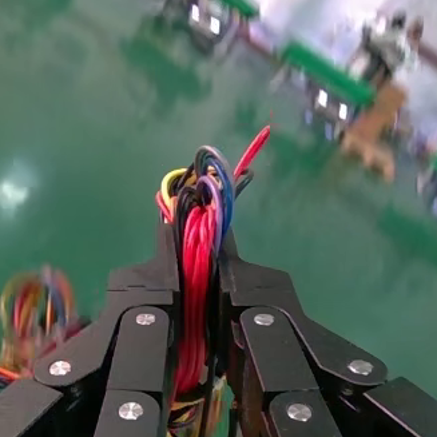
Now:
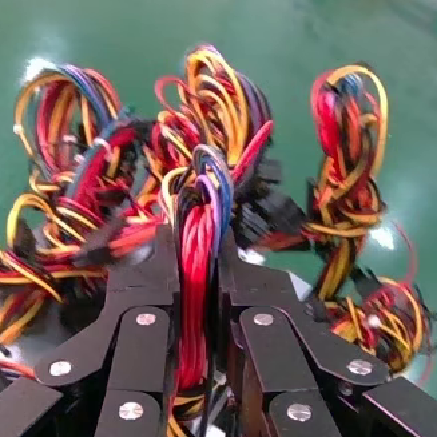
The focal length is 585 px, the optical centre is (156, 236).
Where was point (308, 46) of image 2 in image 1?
[259, 221]
